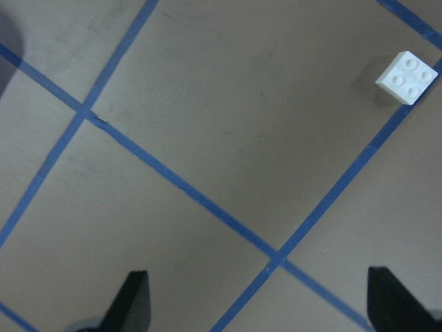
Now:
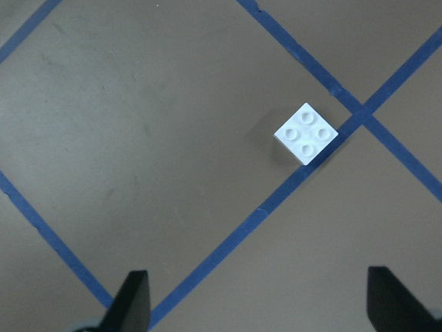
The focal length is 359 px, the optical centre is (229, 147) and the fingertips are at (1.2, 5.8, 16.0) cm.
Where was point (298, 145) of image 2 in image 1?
[404, 89]
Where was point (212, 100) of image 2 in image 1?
[316, 60]
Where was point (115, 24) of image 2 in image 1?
[218, 4]
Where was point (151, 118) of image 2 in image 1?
[264, 84]
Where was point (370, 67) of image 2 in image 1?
out of view
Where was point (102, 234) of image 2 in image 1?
[237, 186]
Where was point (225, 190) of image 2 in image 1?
[337, 135]
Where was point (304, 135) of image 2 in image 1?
[408, 80]
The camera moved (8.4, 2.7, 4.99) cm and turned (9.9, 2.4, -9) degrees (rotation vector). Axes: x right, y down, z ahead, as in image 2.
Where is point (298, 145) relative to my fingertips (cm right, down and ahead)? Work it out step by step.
Same point in image 1: (404, 89)
Lens distortion: small
Corrected for the turn = (404, 89) rotated by (-9.9, -2.4, 9) degrees = (387, 178)
Parallax in x = 387 - 298 = 89 px
Pixels from centre = 387 - 229 = 158 px
Depth = (focal length * move right - pixels from centre * move ahead) / parallax = (359 * 8.4 - 158 * 4.99) / 89 = (3015.6 - 788.42) / 89 = 2227.18 / 89 = 25.0 cm
Right of the camera = (x - centre x) * depth / focal length = (298 - 229) * 25.0 / 359 = 4.8 cm
Down from the camera = (y - centre y) * depth / focal length = (145 - 147) * 25.0 / 359 = -0.1 cm
From the fingertips = (right, down, depth) - fingertips = (4.8, -0.1, 25.0) - (1.2, 5.8, 16.0) = (3.6, -5.9, 9.0) cm
Between the fingers? no
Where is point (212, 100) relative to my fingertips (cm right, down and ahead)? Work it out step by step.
Same point in image 1: (316, 60)
Lens distortion: small
Corrected for the turn = (316, 60) rotated by (-9.9, -2.4, 9) degrees = (306, 137)
Parallax in x = 306 - 212 = 94 px
Pixels from centre = 306 - 229 = 77 px
Depth = (focal length * move right - pixels from centre * move ahead) / parallax = (359 * 8.4 - 77 * 4.99) / 94 = (3015.6 - 384.23) / 94 = 2631.37 / 94 = 28.0 cm
Right of the camera = (x - centre x) * depth / focal length = (212 - 229) * 28.0 / 359 = -1.3 cm
Down from the camera = (y - centre y) * depth / focal length = (100 - 147) * 28.0 / 359 = -3.7 cm
From the fingertips = (right, down, depth) - fingertips = (-1.3, -3.7, 28.0) - (1.2, 5.8, 16.0) = (-2.5, -9.5, 12.0) cm
Between the fingers? no
